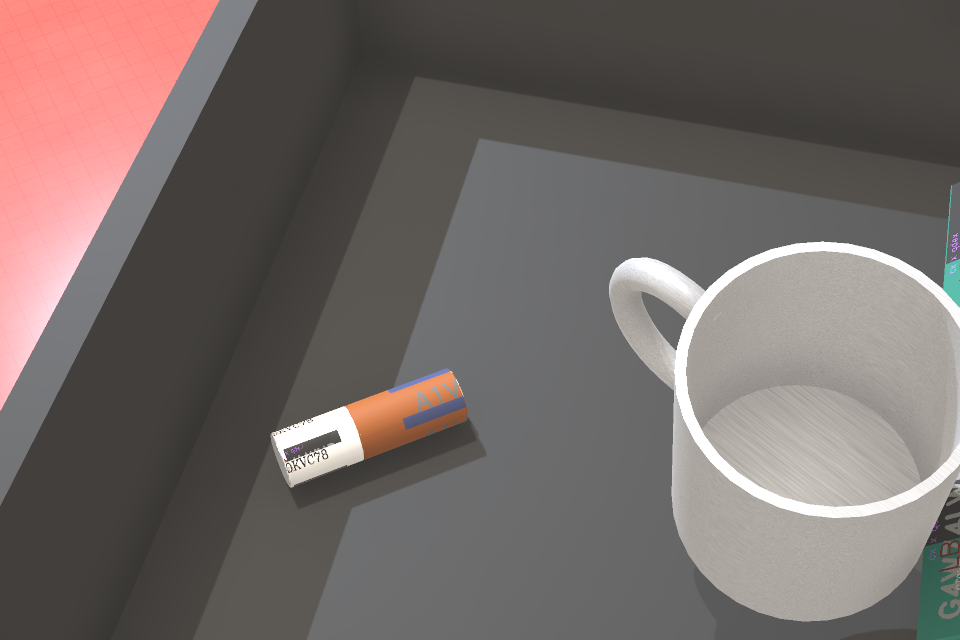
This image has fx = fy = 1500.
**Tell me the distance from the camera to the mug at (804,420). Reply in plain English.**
The mug at (804,420) sits about 48.6 cm away.

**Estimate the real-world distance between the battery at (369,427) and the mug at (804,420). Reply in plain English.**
About 15.5 cm apart.

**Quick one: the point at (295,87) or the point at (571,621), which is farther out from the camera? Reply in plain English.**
It's the point at (295,87).

